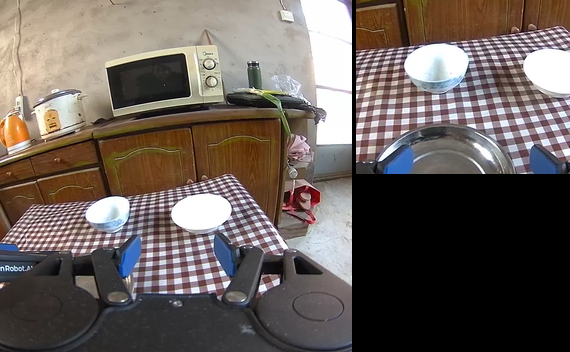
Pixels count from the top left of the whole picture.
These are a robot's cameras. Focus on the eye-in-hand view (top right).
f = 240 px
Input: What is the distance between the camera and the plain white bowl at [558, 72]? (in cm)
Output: 50.2 cm.
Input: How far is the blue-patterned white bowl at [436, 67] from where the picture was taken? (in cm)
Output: 52.8 cm.
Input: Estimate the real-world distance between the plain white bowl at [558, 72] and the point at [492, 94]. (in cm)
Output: 15.9 cm.
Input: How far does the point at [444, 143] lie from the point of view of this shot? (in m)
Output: 0.376 m.
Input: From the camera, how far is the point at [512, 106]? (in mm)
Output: 464 mm.
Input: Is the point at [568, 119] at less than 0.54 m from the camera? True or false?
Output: True.
